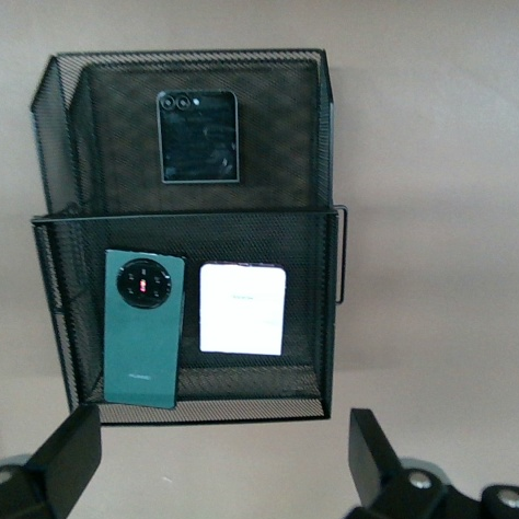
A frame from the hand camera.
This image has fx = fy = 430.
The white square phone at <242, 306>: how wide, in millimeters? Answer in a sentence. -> The white square phone at <242, 306> has a width of 74 mm.
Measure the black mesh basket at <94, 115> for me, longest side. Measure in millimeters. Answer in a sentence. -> At its longest, the black mesh basket at <94, 115> measures roughly 369 mm.
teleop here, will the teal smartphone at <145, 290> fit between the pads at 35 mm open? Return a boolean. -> false
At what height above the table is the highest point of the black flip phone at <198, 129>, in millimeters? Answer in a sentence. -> The top of the black flip phone at <198, 129> is 83 mm above the table.
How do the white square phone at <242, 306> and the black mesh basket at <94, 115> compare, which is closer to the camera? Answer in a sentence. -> Out of the white square phone at <242, 306> and the black mesh basket at <94, 115>, closest to the camera is the white square phone.
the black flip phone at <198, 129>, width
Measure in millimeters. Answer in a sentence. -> The true width of the black flip phone at <198, 129> is 70 mm.
